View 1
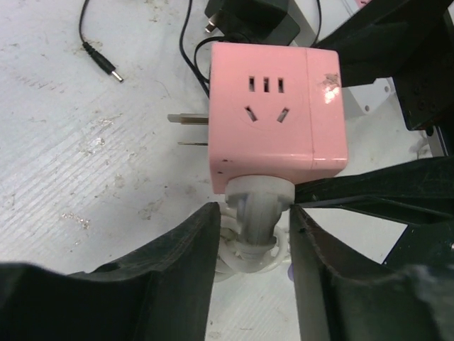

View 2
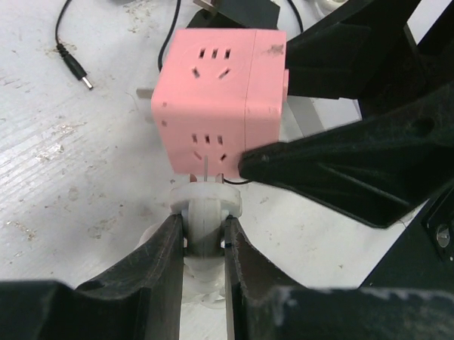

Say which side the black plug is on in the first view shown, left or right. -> left
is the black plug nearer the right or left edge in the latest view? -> left
